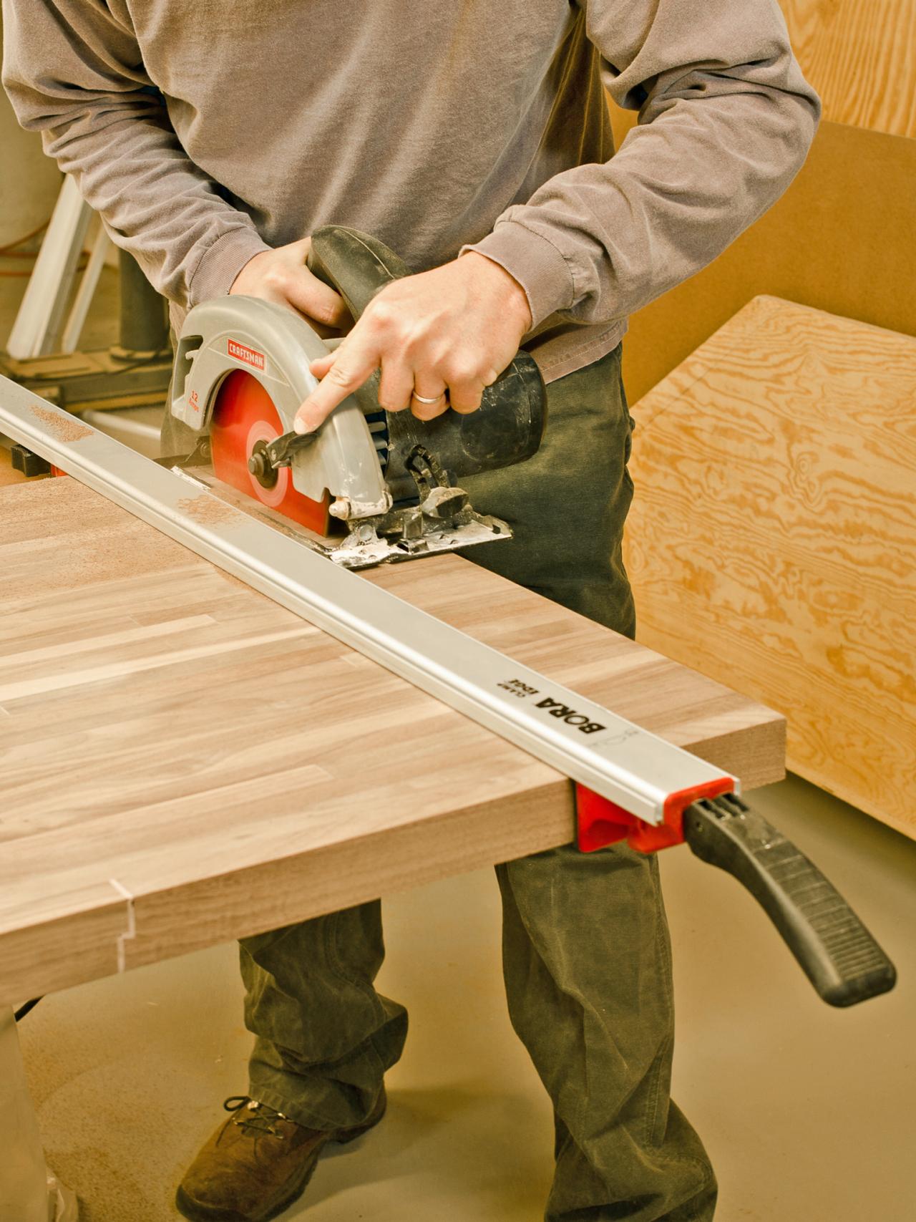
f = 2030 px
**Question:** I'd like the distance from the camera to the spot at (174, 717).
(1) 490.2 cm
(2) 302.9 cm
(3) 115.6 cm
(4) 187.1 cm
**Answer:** 3

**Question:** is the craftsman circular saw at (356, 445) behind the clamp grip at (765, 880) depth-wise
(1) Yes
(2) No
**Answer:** 1

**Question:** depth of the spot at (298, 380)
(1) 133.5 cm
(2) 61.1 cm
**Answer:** 1

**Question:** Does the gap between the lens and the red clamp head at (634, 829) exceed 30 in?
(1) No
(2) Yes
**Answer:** 2

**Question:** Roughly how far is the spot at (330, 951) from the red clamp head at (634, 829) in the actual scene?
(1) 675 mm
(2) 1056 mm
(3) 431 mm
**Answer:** 1

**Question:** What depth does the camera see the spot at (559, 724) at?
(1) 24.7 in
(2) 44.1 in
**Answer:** 2

